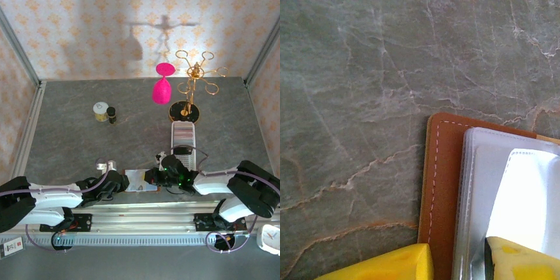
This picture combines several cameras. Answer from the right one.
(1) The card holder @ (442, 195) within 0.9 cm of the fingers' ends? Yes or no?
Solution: No
